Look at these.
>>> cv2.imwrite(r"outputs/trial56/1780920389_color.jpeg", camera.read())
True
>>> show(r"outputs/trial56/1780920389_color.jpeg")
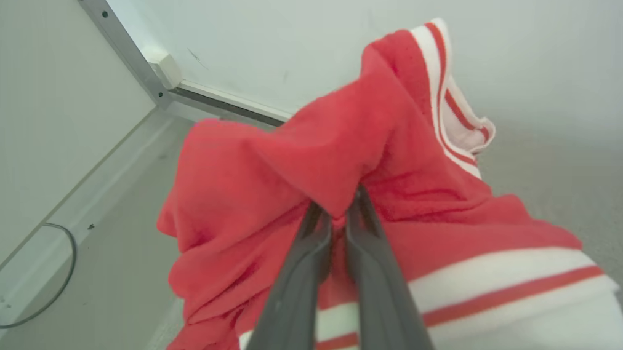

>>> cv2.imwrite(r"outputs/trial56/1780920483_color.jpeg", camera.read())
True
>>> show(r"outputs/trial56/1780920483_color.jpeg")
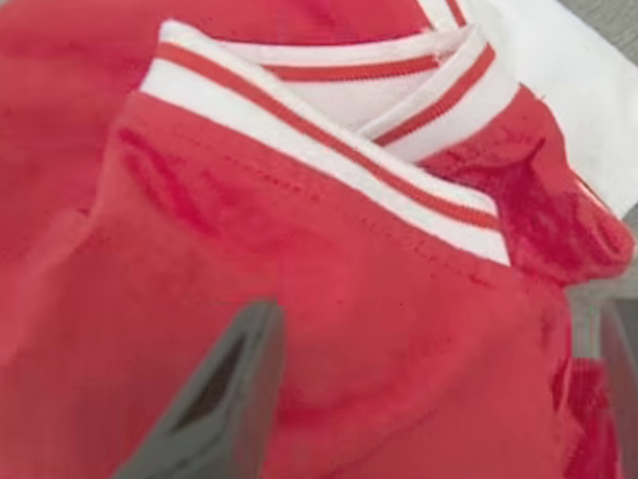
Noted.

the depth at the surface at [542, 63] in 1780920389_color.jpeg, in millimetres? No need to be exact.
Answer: 409 mm
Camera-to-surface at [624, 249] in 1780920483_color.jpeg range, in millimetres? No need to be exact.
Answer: 195 mm
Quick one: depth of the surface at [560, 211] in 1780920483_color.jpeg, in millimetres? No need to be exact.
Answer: 189 mm
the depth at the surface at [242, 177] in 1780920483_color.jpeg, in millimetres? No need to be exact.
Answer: 145 mm
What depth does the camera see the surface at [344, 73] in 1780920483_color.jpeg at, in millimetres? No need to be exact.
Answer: 169 mm
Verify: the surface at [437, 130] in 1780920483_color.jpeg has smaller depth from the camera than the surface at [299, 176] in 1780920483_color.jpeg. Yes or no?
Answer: no
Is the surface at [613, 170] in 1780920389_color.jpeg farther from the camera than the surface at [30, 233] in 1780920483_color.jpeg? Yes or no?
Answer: yes
